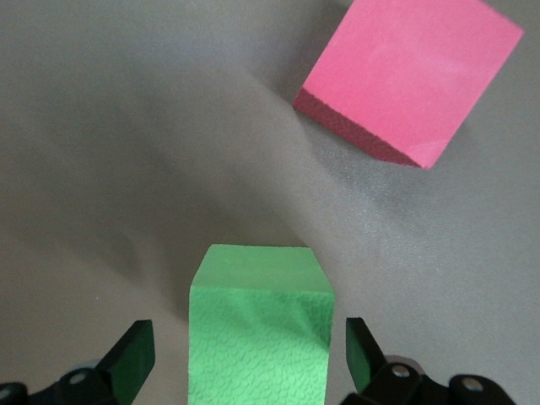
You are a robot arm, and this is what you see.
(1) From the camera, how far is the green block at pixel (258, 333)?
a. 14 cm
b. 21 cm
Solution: a. 14 cm
